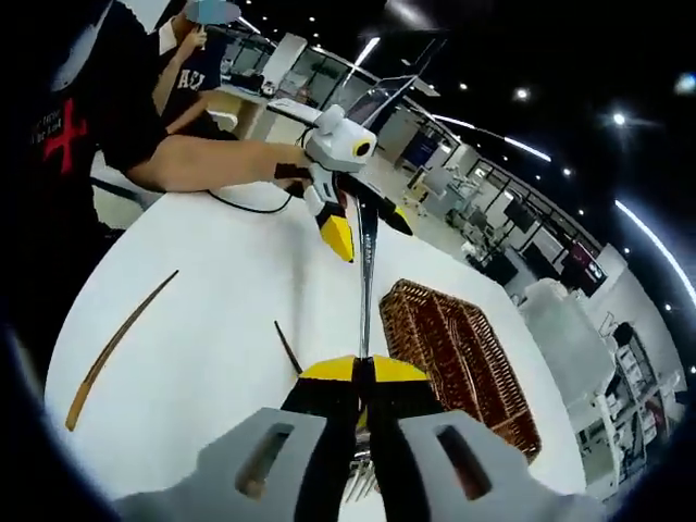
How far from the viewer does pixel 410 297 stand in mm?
376

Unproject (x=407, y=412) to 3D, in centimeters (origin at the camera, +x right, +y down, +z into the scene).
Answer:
(1.5, 5.2, 6.1)

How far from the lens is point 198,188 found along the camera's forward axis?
29.3cm

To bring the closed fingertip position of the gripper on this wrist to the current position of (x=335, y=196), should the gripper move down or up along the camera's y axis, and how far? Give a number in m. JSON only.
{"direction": "up", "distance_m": 0.121}

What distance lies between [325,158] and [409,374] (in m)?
0.249

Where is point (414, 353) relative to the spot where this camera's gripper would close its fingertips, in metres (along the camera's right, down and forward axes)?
(0.053, 0.063, 0.120)

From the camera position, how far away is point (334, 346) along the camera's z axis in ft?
0.829

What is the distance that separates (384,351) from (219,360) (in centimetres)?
20.5

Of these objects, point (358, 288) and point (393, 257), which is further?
point (393, 257)

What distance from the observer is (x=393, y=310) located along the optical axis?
318 mm

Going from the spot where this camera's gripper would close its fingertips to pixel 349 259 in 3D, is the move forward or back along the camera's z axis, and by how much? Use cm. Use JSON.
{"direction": "forward", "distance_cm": 9.5}

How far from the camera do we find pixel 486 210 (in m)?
5.076

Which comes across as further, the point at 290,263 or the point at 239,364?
the point at 290,263

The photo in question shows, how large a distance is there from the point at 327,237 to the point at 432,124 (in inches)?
234.06

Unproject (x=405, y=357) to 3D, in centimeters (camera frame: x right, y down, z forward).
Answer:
(5.5, 12.8, 26.0)

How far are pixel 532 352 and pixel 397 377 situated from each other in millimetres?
827

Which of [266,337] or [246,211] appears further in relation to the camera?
[246,211]

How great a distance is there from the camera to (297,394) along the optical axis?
69mm

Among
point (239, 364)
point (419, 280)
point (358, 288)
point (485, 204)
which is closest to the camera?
point (239, 364)

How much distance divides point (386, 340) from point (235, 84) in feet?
7.620

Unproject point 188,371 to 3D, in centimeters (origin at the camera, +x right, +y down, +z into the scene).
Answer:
(-14.8, 10.2, 13.7)

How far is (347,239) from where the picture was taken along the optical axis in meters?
0.227

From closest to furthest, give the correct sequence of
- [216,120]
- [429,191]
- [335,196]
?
[335,196] → [216,120] → [429,191]

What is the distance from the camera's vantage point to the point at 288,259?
0.321m

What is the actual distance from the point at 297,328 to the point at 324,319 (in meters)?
0.043

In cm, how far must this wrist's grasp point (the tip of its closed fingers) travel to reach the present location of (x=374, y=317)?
20.7

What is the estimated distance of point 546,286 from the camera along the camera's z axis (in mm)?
1391
